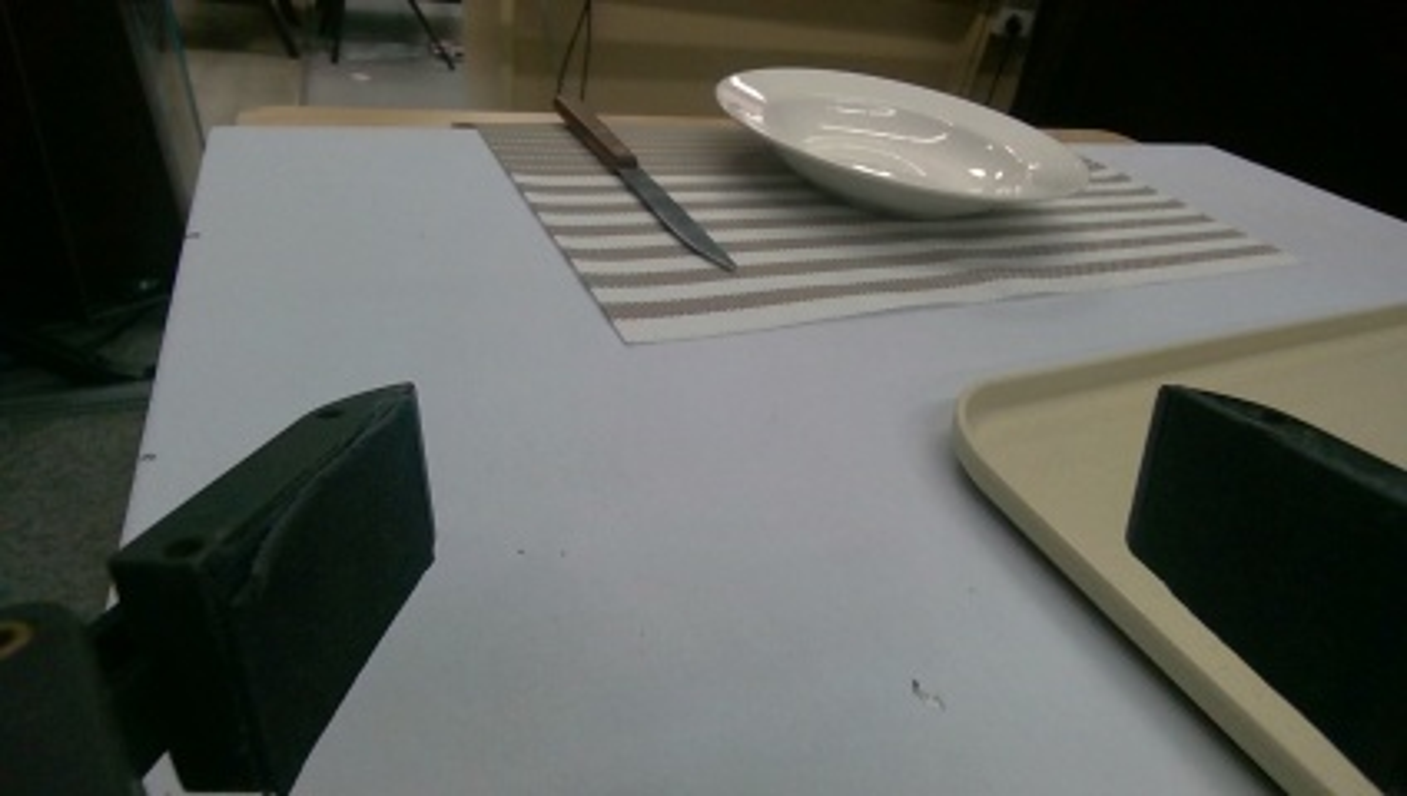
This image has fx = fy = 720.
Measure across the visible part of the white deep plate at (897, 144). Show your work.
Actual size ≈ 19.3 cm
Opposite edges: (717, 102), (1074, 191)
Apparent size = √((1074 − 717)² + (191 − 102)²) = 368 px
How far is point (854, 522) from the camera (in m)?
0.197
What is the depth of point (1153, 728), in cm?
16.0
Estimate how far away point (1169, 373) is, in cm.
28.7
